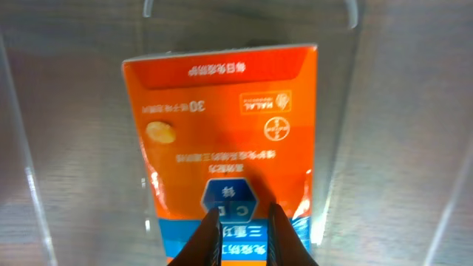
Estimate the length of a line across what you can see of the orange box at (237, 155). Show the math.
True size ≈ 6.4 cm
Edge pixels: (145, 162), (313, 150)
Size in the image = √((313 - 145)² + (162 - 150)²) = 168 px
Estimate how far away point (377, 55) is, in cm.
11.9
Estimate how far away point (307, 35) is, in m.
0.117
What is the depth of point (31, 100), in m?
0.141
